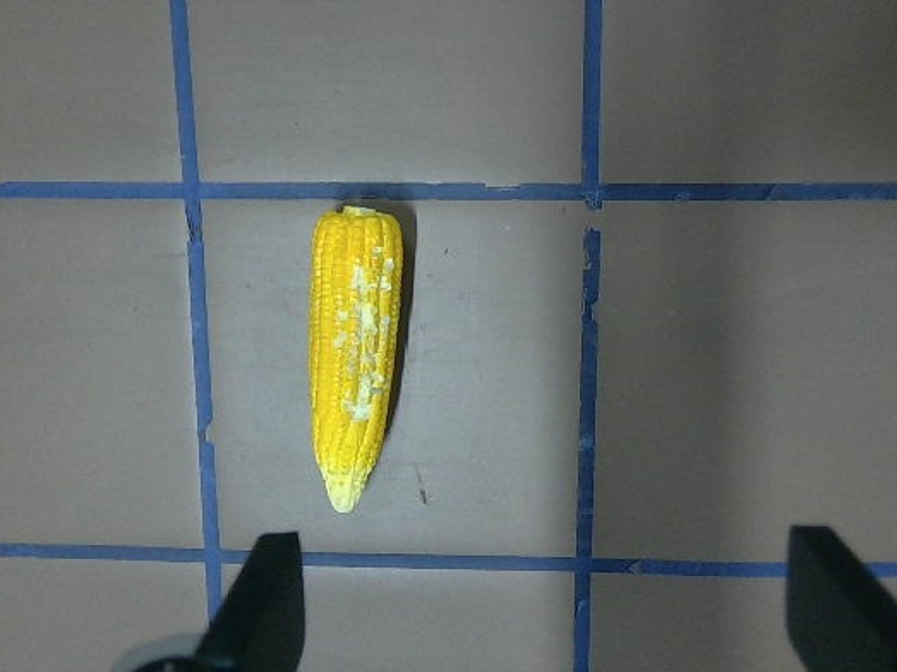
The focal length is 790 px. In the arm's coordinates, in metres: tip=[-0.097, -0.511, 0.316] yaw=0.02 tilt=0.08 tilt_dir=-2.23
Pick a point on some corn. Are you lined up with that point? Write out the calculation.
Corn: at (355, 244)
Spot straight below the gripper: (522, 270)
Error right in the image ≈ -0.092 m
Error up in the image ≈ 0.022 m
Image right, in the arm's axes = (cos(yaw), sin(yaw)) = (cos(0.02), sin(0.02)) = (1.000, 0.020)
Image up, in the arm's axes = (-sin(yaw), cos(yaw)) = (-0.020, 1.000)
Move = error right × image right + error up × image up = -0.092 × (1.000, 0.020) + 0.022 × (-0.020, 1.000) = (-0.092, 0.020) m
Goal = tip + move = (-0.097, -0.511) + (-0.092, 0.020) = (-0.189, -0.491) m
Distance to move = √((-0.092)² + 0.020²) = 0.094 m
Lined up (within 0.02 m)? 0.094 ≥ 0.02, so no
